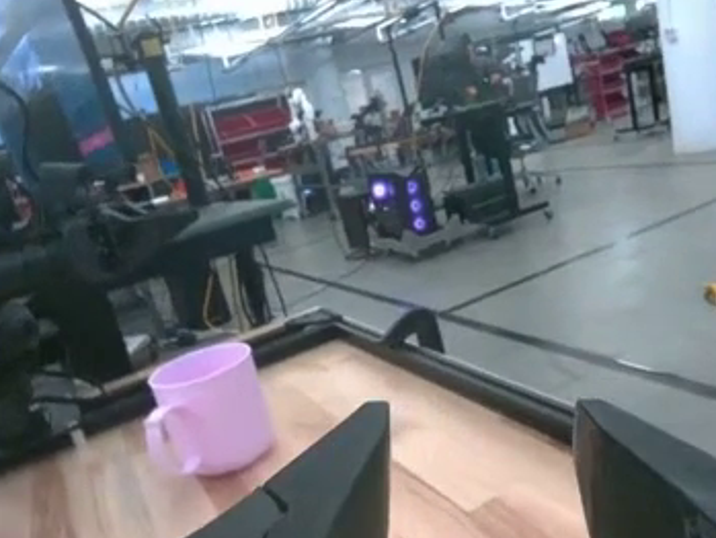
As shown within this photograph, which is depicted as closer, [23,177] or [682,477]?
[682,477]

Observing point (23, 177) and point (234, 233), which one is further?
point (234, 233)

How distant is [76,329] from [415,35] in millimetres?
5260

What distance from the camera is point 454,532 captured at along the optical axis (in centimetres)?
40.2

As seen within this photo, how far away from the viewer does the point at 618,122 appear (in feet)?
20.371

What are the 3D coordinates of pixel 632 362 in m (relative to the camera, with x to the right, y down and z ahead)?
(1.052, 0.356, 2.444)

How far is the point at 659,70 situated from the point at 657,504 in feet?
22.379

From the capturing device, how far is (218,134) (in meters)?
5.564

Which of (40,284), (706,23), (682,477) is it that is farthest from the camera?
(706,23)

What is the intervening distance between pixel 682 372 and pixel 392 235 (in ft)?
9.562

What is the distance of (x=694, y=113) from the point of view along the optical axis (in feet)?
16.996

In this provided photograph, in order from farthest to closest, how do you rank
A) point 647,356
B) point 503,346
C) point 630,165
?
1. point 630,165
2. point 503,346
3. point 647,356

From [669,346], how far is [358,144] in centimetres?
350.1

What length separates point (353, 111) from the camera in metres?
5.765

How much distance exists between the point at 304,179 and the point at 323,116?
55.2cm

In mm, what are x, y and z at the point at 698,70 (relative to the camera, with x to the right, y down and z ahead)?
(2670, -1554, 5066)

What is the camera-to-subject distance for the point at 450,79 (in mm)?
4856

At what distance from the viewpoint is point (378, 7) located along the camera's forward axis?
18.890 ft

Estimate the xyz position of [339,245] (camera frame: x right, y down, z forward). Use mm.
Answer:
(-146, -198, 5859)

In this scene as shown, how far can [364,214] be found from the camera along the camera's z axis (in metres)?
5.176

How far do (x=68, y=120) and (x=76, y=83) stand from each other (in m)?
0.078

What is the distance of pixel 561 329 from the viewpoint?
293.6 cm

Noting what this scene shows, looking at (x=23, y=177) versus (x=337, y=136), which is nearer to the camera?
(x=23, y=177)
